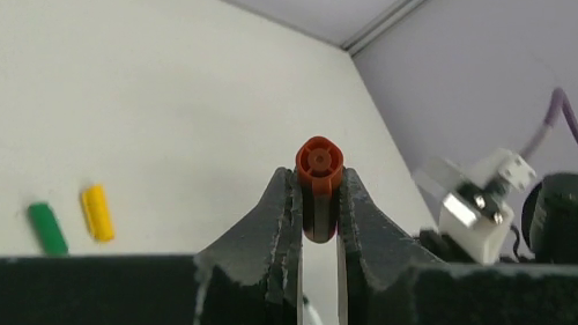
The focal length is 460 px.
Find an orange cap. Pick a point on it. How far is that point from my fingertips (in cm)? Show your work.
Where the fingertips would meet: at (323, 178), depth ≈ 14.9 cm
Orange cap: at (318, 156), depth ≈ 12.0 cm
Forward = object depth - fingertip depth = 12.0 - 14.9 = -2.9 cm
Right of the fingertips ≈ -0.1 cm
Down from the fingertips ≈ -0.9 cm
Total distance = √(forward² + right² + down²) = √((-2.9)² + (-0.1)² + (-0.9)²) = 3.0 cm
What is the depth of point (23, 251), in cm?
27.7
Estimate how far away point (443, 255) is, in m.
0.302
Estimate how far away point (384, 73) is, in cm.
90.3
